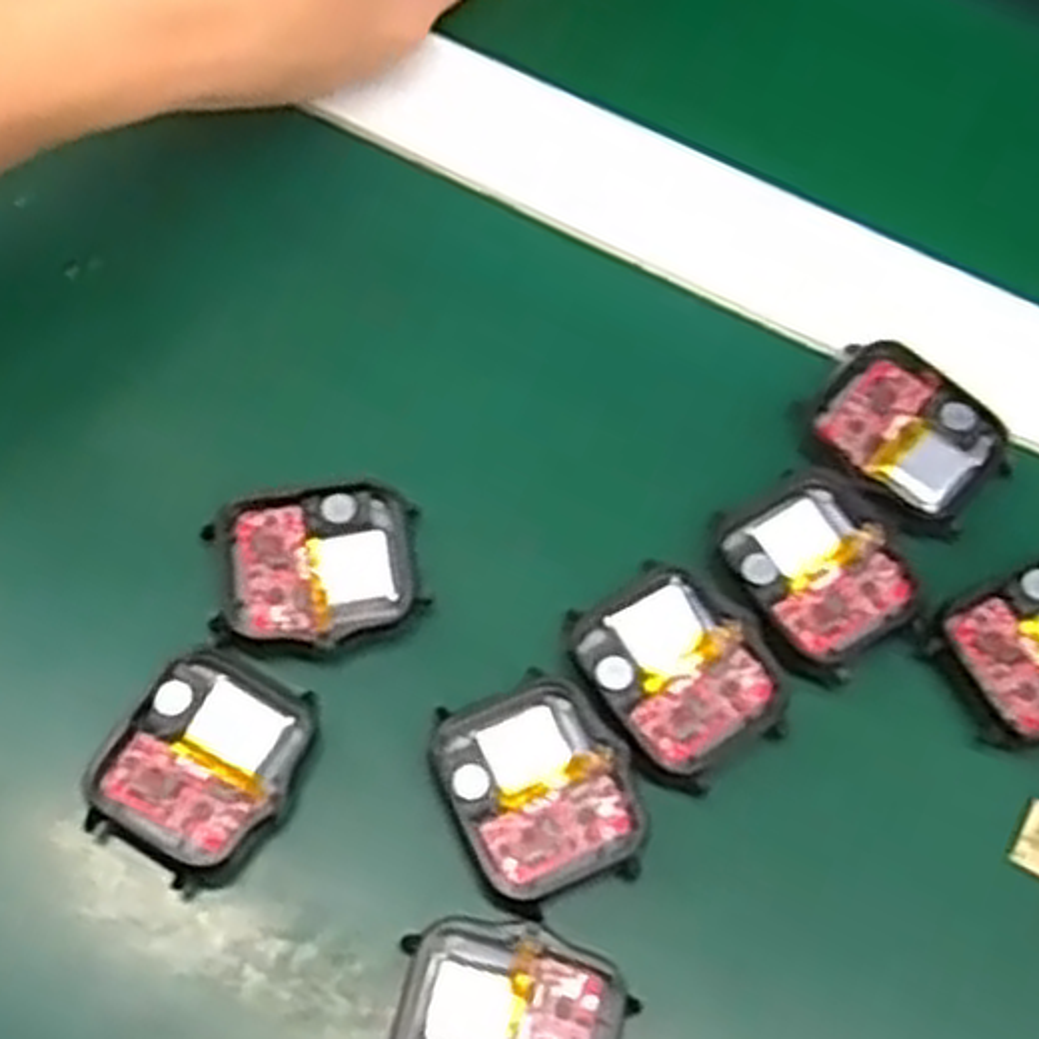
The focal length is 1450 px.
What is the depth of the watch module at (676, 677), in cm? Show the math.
Opposite edges: (572, 610), (695, 792)
Physical size ≈ 4.9 cm
Apparent size = √((695 − 572)² + (792 − 610)²) = 220 px
Distance = focal length × physical size / apparent size = 1450 × 4.9 / 220 = 32.3 cm
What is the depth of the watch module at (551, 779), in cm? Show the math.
Opposite edges: (458, 709), (539, 916)
Physical size ≈ 4.7 cm
Apparent size = √((539 − 458)² + (916 − 709)²) = 222 px
Distance = focal length × physical size / apparent size = 1450 × 4.7 / 222 = 30.7 cm
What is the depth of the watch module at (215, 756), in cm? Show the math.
Opposite edges: (304, 690), (176, 889)
Physical size ≈ 5.1 cm
Apparent size = √((304 − 176)² + (889 − 690)²) = 237 px
Distance = focal length × physical size / apparent size = 1450 × 5.1 / 237 = 31.2 cm
